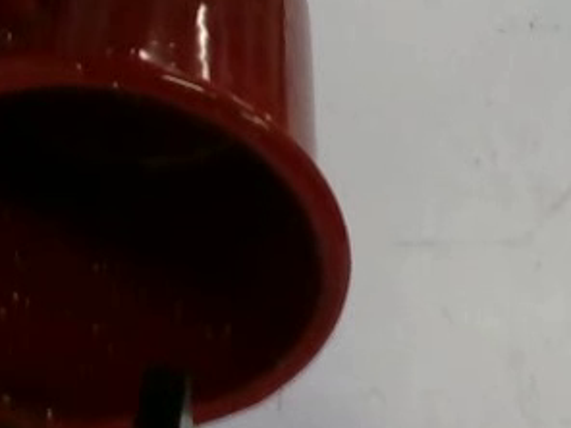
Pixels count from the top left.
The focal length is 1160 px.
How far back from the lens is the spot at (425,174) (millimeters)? approx. 383 mm
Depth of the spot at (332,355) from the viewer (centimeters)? approx. 32.9 cm
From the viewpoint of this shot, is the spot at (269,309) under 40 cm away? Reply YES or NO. YES
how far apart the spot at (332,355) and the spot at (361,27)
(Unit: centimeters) approx. 15.0 cm
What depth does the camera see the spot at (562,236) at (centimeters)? approx. 37.3 cm
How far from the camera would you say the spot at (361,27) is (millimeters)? approx. 431 mm
